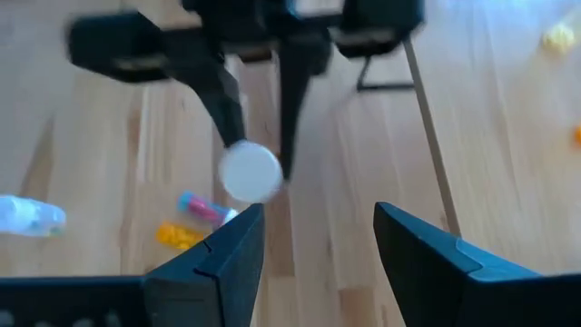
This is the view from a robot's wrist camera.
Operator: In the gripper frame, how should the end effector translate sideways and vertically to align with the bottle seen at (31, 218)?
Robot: The gripper should go 25.9 cm left and 8.8 cm down.
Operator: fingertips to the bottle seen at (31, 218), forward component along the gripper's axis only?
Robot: Still 14.0 cm.
